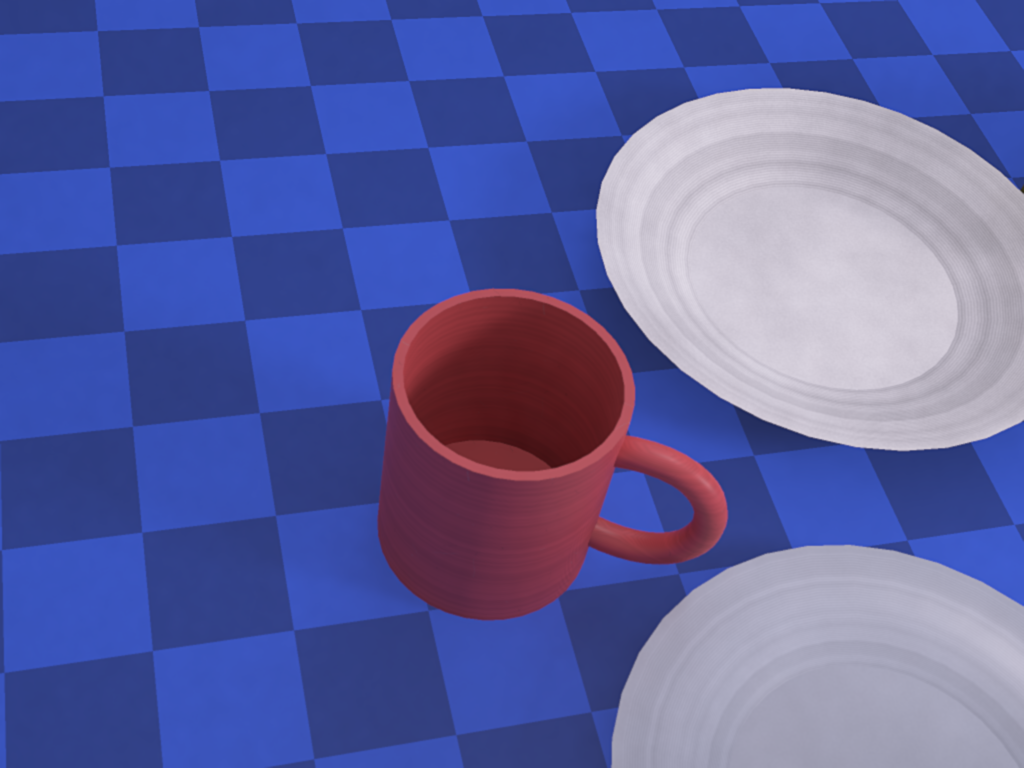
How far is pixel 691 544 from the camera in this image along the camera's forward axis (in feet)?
1.36

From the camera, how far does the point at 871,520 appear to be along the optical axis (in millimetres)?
474

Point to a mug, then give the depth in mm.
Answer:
(518, 415), 455 mm

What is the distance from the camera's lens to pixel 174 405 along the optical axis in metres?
0.47

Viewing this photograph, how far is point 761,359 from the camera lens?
50.9cm

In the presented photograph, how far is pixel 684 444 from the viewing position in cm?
48.4

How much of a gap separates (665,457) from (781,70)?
0.29 metres

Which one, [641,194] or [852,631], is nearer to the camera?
[852,631]

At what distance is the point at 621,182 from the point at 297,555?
199mm

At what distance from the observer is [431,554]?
0.41 metres

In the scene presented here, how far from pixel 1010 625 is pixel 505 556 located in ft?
0.55

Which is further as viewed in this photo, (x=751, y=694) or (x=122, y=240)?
(x=122, y=240)

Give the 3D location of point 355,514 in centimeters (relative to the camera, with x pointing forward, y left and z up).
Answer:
(44.8, 5.1, -4.3)

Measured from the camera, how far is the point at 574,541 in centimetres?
41.2

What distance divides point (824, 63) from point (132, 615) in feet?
1.32

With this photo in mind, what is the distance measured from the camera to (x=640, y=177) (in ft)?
1.78

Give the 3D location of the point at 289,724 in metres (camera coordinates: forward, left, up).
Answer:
(0.401, 0.065, -0.099)
